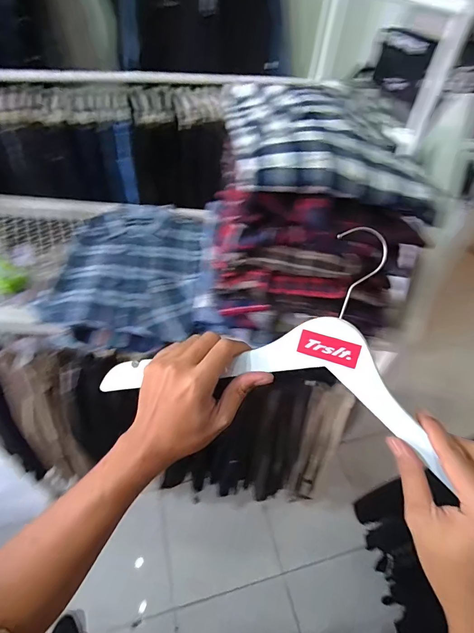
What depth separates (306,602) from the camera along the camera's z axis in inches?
48.26

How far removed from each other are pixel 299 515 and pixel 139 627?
0.648 meters

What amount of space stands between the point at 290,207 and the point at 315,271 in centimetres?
9.9

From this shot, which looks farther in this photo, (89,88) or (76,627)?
(89,88)

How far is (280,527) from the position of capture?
1.363m

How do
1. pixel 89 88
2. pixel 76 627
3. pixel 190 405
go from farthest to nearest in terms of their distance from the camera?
pixel 89 88 → pixel 76 627 → pixel 190 405

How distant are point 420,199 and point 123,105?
1.218 meters

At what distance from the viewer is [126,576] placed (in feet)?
4.045

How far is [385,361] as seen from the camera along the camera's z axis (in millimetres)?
697

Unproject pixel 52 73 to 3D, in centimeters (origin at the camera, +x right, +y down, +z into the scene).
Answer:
(-68.7, -90.3, 131.5)

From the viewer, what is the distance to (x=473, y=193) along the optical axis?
122.0cm

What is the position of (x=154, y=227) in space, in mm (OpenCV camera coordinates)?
(-177, -192, 763)

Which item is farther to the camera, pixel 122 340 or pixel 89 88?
pixel 89 88

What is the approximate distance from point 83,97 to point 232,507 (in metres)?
1.647

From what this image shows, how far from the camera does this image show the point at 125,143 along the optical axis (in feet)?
4.075

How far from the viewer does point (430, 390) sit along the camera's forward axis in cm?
190.8

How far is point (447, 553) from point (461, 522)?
25 millimetres

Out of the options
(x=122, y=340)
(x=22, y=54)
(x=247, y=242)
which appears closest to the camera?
(x=247, y=242)

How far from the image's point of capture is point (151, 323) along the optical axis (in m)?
0.599

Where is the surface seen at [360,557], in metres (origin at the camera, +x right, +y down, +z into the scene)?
(0.427, 0.831, 1.219)

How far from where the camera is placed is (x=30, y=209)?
32.90 inches

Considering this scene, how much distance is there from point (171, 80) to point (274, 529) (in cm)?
182.8

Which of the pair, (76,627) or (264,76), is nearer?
(76,627)
